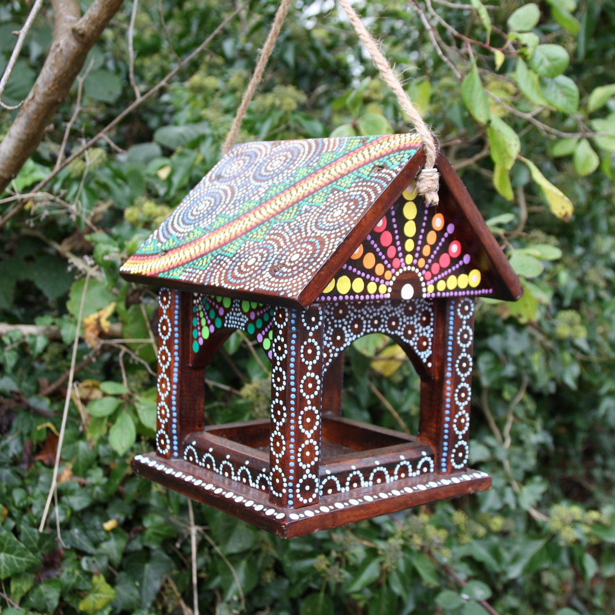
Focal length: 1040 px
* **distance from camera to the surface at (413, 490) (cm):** 73.5
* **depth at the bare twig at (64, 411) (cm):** 90.6
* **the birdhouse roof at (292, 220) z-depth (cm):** 69.3
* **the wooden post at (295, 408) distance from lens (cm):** 67.7
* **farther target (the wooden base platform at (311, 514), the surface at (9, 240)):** surface at (9, 240)
